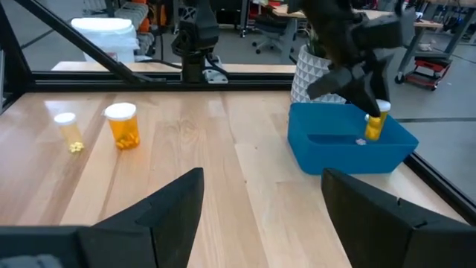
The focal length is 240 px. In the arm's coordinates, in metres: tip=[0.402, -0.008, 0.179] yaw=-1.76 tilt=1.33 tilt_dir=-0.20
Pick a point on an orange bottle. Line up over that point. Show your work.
Orange bottle: at (373, 126)
Where the gripper would land: below the image
Error right in the image ~ 0.213 m
Error up in the image ~ 0.248 m
Image right, in the arm's axes = (cos(yaw), sin(yaw)) = (cos(-1.76), sin(-1.76)) = (-0.188, -0.982)
Image up, in the arm's axes = (-sin(yaw), cos(yaw)) = (0.982, -0.188)
Move = error right * image right + error up * image up = 0.213 * (-0.188, -0.982) + 0.248 * (0.982, -0.188) = (0.203, -0.256) m
Goal = tip + move = (0.402, -0.008) + (0.203, -0.256) = (0.605, -0.264) m
Length of the move = sqrt(0.203**2 + (-0.256)**2) = 0.327 m
Lined up before the move (within 0.02 m)? 0.327 >= 0.02, so no
